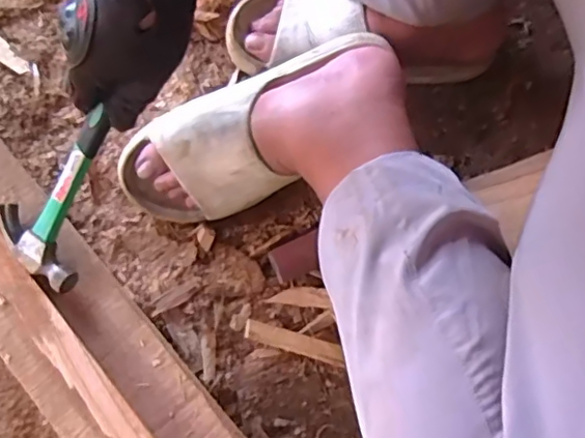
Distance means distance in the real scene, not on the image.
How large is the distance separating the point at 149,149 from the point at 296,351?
243 millimetres

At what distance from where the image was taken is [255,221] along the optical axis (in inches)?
24.49

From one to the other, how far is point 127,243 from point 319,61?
0.265m

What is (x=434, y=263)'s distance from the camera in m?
0.417

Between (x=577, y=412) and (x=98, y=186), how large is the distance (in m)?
0.482

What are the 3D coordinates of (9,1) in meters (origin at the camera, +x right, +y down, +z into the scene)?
(-0.321, -0.247, 0.672)

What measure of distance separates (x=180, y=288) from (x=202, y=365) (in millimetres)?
78

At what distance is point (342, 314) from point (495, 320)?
0.387 ft

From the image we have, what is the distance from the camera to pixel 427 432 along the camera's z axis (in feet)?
1.207

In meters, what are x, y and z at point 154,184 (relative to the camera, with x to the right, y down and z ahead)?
(-0.138, -0.034, 0.594)

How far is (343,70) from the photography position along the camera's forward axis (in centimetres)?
52.9

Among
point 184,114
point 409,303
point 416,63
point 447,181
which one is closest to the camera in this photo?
point 409,303

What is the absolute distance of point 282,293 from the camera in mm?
602

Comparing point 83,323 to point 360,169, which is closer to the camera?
point 360,169

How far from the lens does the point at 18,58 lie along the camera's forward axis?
639 mm

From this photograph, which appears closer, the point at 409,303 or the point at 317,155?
the point at 409,303

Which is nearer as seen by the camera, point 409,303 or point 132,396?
point 409,303

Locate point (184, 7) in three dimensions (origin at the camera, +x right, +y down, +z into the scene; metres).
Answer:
(-0.076, -0.148, 0.422)

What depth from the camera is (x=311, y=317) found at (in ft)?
1.973

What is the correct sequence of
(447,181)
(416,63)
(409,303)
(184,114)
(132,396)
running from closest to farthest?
(409,303), (447,181), (132,396), (184,114), (416,63)

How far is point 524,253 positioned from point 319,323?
23.3 centimetres

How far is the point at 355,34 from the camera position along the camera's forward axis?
60.0 cm

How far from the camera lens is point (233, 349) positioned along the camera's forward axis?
1.949 ft
